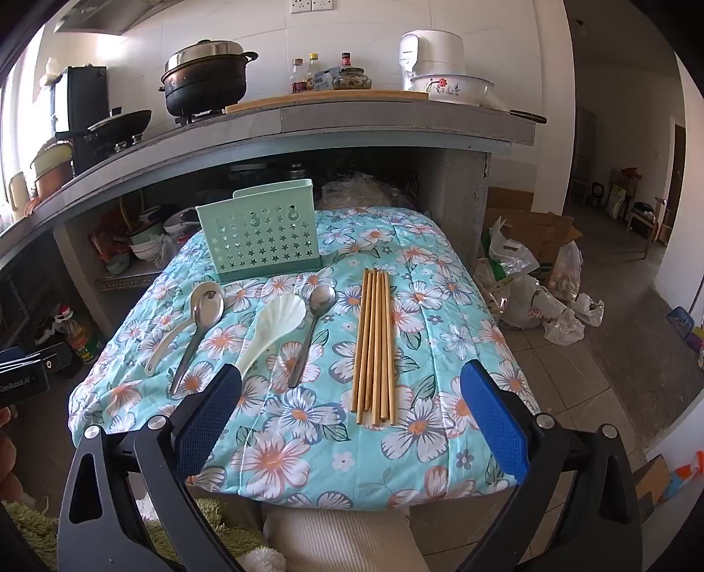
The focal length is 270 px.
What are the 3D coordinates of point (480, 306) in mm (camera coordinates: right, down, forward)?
(184, 21, 348)

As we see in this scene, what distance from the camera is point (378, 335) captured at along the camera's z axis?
0.31 m

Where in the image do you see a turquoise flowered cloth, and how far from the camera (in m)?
(308,445), 0.202 m

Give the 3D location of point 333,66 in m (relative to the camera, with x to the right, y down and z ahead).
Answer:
(-0.060, -0.876, 0.784)

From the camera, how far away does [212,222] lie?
1.218 feet

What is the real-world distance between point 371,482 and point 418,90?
77.9cm

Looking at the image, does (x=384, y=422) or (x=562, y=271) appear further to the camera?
(x=562, y=271)

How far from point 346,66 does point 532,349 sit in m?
1.30

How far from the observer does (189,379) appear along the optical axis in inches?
10.41

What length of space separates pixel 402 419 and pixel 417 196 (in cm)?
79.5

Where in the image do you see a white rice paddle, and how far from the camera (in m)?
(273,326), 0.341 m

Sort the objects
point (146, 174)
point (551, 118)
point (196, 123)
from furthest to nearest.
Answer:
point (551, 118), point (146, 174), point (196, 123)

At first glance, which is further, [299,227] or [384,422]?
[299,227]

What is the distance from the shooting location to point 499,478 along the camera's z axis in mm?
167

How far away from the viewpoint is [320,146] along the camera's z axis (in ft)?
1.79

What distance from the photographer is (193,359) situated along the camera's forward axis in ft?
0.96

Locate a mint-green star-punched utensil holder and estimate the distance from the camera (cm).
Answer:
(260,238), 40.1 cm

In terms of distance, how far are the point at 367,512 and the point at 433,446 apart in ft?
0.26

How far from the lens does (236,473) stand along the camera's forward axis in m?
0.18

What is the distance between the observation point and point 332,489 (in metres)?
0.17
